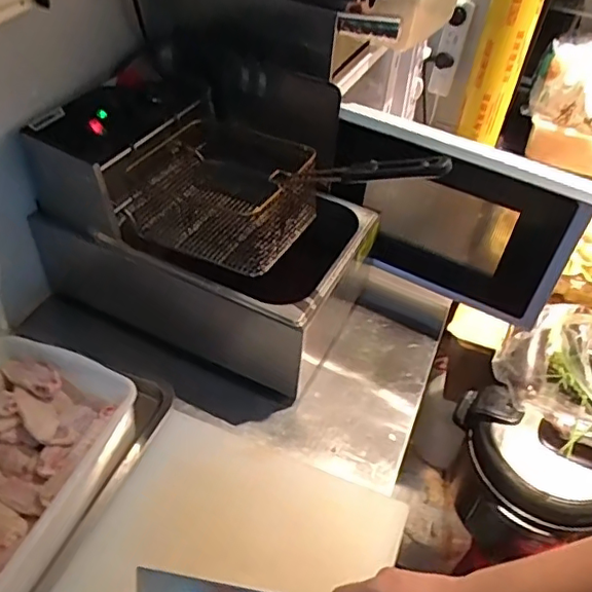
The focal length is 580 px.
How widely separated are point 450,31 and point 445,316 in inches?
21.07

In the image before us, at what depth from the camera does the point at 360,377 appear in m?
0.84

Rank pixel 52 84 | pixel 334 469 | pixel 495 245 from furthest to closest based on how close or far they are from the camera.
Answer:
1. pixel 495 245
2. pixel 52 84
3. pixel 334 469

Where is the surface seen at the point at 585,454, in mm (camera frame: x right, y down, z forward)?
(436, 240, 870)

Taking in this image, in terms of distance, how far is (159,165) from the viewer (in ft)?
2.53

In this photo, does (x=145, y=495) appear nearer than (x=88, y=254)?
Yes

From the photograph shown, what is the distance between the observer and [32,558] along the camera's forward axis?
602mm

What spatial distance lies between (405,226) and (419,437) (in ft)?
1.90

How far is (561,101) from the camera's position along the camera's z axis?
1093 millimetres

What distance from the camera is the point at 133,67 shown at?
33.39 inches

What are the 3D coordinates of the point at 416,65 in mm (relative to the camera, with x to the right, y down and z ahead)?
(240, -459, 1147)

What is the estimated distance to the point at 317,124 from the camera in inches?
32.78

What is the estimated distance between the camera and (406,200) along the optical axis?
995 millimetres

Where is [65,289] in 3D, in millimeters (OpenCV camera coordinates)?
(-348, -10, 871)

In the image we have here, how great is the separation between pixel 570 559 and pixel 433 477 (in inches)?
36.31

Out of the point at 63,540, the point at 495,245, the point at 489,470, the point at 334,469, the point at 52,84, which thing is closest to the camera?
the point at 63,540

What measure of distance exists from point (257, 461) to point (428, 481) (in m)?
0.78

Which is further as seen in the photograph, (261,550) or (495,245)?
(495,245)

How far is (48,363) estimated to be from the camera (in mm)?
729

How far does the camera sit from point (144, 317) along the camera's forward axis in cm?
82.6

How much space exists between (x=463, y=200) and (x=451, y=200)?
1.9cm

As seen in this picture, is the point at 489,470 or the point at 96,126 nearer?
the point at 96,126

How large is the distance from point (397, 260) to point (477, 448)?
0.33m
